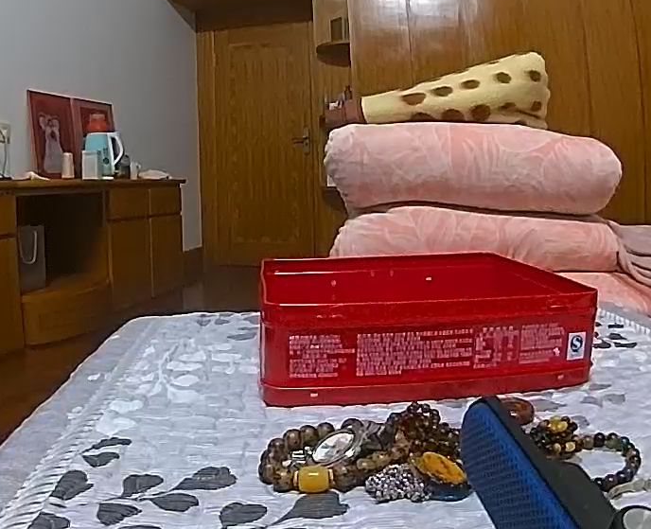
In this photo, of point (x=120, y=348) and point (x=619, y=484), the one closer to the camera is point (x=619, y=484).
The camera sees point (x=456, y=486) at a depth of 0.254 m.
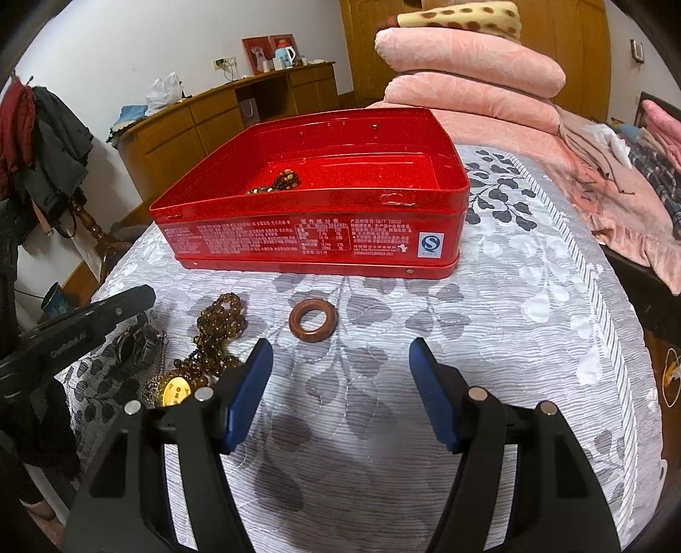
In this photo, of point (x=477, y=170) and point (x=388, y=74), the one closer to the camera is point (x=477, y=170).
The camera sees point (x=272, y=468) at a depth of 0.102 m.
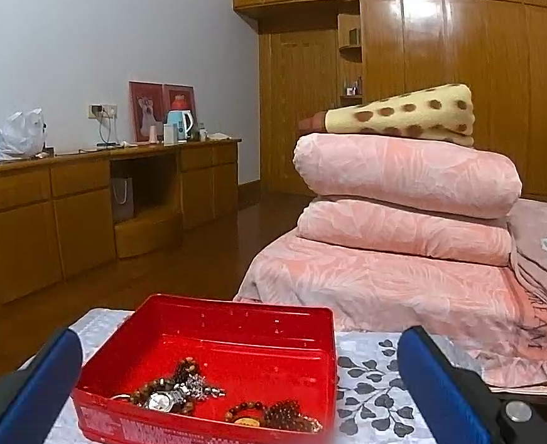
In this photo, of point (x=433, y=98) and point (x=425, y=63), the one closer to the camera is point (x=433, y=98).
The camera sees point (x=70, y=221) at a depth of 1.686 m.
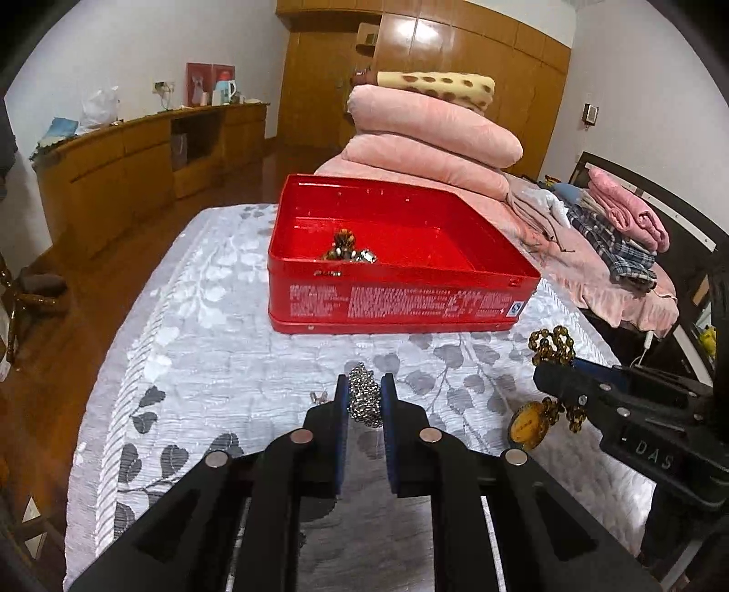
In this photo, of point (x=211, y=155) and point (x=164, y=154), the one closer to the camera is point (x=164, y=154).
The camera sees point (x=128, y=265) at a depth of 0.933 m.
